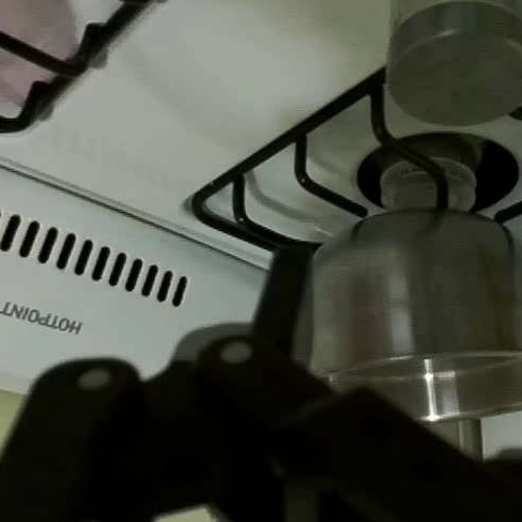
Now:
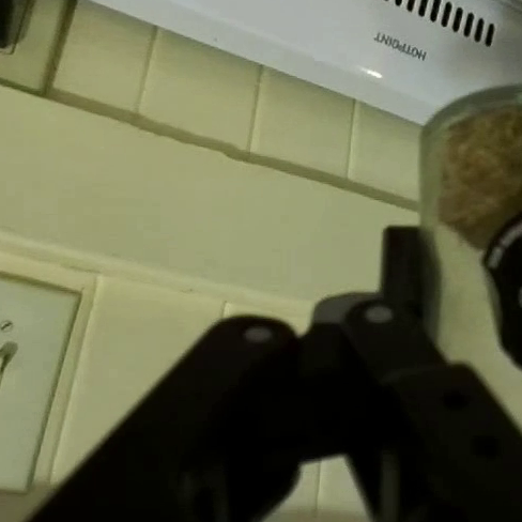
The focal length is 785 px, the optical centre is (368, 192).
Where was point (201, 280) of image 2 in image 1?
out of view
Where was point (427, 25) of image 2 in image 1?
[86, 285]
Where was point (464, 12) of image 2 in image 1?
[144, 264]
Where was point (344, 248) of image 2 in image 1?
out of view
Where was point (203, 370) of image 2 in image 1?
on the gripper
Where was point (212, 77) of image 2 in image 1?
out of view
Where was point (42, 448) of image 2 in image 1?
out of view
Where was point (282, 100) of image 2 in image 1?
out of view
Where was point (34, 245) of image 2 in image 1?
out of view
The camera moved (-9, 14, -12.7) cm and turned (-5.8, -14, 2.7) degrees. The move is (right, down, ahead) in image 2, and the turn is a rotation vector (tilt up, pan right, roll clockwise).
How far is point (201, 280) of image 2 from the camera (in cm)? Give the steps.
Same point in image 1: out of view, so can't triangulate
Estimated depth ≈ 52.0 cm
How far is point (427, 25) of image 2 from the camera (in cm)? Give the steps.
Same point in image 1: (86, 285)
Lens distortion: small
Corrected for the turn = (86, 285) rotated by (5.8, 14, -2.7) degrees = (293, 210)
Shift in y = 210 - 25 = 185 px
Pixels from centre = 210 - 192 = 18 px
Depth = (focal length * move down - pixels from centre * move ahead) / shift = (785 * 14 - 18 * (-12.7)) / 185 = (10990 - (-228.6)) / 185 = 11218.6 / 185 = 60.6 cm
